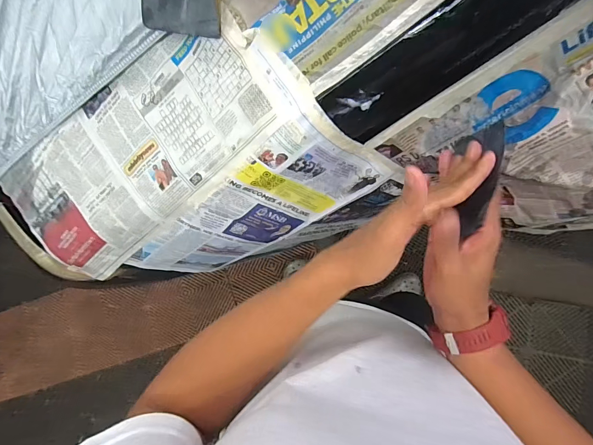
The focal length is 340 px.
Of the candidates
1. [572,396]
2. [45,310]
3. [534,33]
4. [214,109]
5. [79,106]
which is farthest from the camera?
[45,310]

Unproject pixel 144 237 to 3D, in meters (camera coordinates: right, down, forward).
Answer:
(-0.295, 0.027, 0.652)

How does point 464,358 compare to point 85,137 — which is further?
point 85,137

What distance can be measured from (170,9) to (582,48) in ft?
1.660

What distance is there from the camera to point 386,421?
286mm

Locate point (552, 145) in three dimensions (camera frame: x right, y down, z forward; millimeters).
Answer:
(308, -93, 419)

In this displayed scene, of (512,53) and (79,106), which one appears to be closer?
(512,53)

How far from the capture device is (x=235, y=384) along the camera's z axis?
0.341 m

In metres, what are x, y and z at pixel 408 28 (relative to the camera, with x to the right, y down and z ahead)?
(0.122, -0.214, 0.370)

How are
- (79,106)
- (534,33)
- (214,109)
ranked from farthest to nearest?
(79,106) > (214,109) > (534,33)

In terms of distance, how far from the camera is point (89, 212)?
64.0 centimetres

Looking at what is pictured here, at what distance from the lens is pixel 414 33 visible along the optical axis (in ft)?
1.221

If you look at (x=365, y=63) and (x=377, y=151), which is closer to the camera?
(x=365, y=63)

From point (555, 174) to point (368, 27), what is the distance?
30.6 cm

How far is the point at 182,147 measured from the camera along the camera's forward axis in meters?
0.535

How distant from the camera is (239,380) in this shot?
34.2cm

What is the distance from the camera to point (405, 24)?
0.370m

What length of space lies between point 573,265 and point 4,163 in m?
1.872

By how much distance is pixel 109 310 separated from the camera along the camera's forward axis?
1.536 metres

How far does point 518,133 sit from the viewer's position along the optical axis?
0.425 metres

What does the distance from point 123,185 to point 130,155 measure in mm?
61

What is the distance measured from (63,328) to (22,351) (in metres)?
0.223

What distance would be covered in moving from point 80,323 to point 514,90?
1.834 m
